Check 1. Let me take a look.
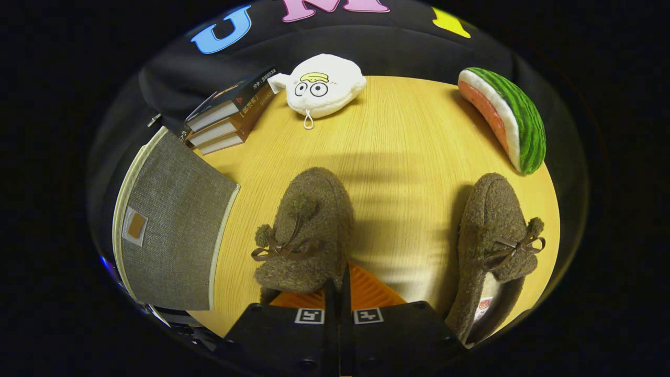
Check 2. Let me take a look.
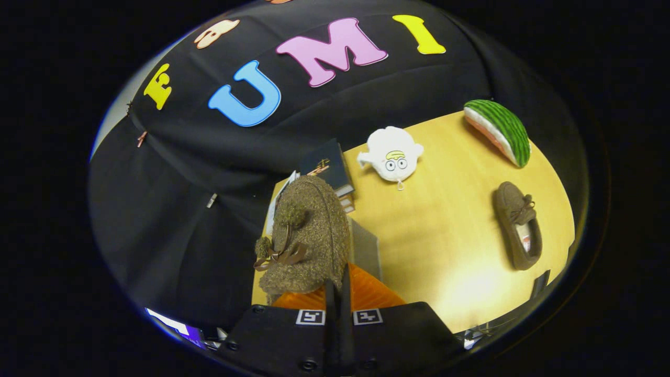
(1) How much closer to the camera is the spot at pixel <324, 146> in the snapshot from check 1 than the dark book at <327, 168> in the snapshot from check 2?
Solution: 24.1cm.
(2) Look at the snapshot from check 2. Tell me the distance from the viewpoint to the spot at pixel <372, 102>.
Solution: Around 61.3cm.
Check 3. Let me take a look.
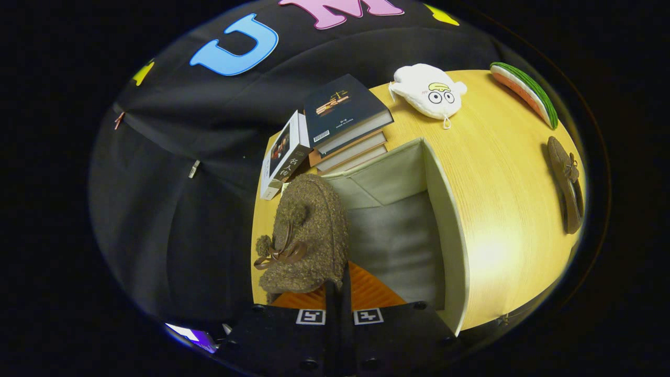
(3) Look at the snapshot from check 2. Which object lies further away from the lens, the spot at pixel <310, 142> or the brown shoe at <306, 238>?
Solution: The spot at pixel <310, 142>.
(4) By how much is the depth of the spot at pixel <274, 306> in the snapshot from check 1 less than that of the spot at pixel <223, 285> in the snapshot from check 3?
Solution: 53.9cm.
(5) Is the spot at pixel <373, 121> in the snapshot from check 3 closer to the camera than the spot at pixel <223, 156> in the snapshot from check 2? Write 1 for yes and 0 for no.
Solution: 1
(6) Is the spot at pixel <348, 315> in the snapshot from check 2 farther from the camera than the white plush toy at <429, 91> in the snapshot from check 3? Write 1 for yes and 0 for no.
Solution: 0
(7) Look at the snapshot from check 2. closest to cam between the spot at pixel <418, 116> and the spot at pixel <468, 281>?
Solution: The spot at pixel <468, 281>.
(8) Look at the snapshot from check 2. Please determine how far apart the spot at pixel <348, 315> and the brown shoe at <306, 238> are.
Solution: Around 7.7cm.
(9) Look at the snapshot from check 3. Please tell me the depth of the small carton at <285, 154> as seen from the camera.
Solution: Around 38.5cm.
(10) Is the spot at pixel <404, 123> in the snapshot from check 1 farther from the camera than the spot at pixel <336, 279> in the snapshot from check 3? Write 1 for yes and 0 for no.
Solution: 1
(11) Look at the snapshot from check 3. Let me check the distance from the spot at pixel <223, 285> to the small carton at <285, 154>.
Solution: Around 81.8cm.
